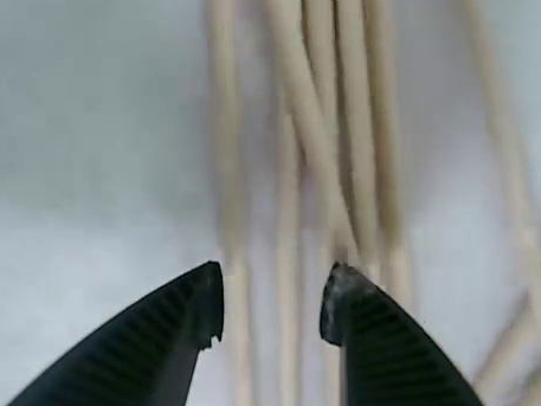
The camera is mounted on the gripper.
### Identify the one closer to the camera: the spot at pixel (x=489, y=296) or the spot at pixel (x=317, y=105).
spot at pixel (x=317, y=105)

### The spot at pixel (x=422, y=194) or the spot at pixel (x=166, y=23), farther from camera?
spot at pixel (x=422, y=194)

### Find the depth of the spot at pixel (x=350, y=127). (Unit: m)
0.131

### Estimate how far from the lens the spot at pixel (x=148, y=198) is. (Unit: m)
0.131

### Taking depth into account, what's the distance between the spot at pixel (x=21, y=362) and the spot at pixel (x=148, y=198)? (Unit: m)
0.059

